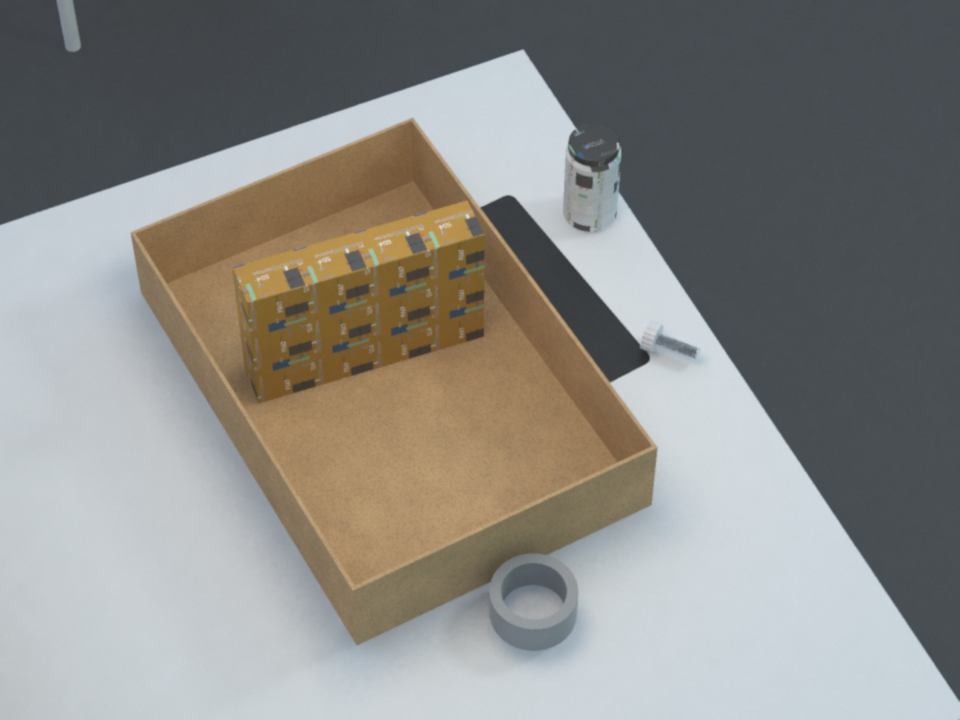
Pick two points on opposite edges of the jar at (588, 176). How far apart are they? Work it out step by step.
Physical size ≈ 6.9 cm
Opposite edges: (564, 176), (618, 178)
Size in pixels = √((618 − 564)² + (178 − 176)²) = 54 px
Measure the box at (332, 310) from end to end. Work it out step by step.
Physical size ≈ 30.6 cm
Opposite edges: (241, 336), (483, 267)
Size in pixels = √((483 − 241)² + (336 − 267)²) = 252 px
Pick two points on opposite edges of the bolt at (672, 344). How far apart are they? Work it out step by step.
Physical size ≈ 7.4 cm
Opposite edges: (643, 333), (698, 354)
Size in pixels = √((698 − 643)² + (354 − 333)²) = 59 px
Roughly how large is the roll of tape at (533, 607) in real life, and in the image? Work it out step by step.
Physical size ≈ 11.2 cm
Opposite edges: (533, 554), (533, 650)
Size in pixels = 650 − 554 = 96 px
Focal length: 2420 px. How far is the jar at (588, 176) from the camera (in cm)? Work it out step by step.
Distance = focal length × physical size / size in pixels = 2420 × 6.9 / 54 = 309.2 cm
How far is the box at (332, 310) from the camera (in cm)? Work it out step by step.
Distance = focal length × physical size / size in pixels = 2420 × 30.6 / 252 = 293.9 cm
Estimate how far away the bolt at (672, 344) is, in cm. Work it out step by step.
Distance = focal length × physical size / size in pixels = 2420 × 7.4 / 59 = 303.5 cm
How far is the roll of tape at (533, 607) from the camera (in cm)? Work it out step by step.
Distance = focal length × physical size / size in pixels = 2420 × 11.2 / 96 = 282.3 cm
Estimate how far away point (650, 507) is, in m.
2.904
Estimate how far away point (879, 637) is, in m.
2.795
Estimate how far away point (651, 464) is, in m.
2.833
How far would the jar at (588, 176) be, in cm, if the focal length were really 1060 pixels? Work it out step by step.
Distance = focal length × physical size / size in pixels = 1060 × 6.9 / 54 = 135.4 cm
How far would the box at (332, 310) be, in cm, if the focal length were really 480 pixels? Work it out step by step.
Distance = focal length × physical size / size in pixels = 480 × 30.6 / 252 = 58.3 cm
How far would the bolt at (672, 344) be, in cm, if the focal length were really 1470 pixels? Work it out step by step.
Distance = focal length × physical size / size in pixels = 1470 × 7.4 / 59 = 184.4 cm
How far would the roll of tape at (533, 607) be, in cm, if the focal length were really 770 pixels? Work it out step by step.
Distance = focal length × physical size / size in pixels = 770 × 11.2 / 96 = 89.8 cm
